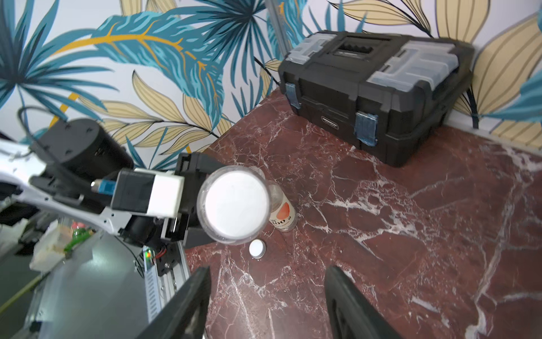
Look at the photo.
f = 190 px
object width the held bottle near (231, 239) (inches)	1.7
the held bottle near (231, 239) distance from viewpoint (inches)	4.4
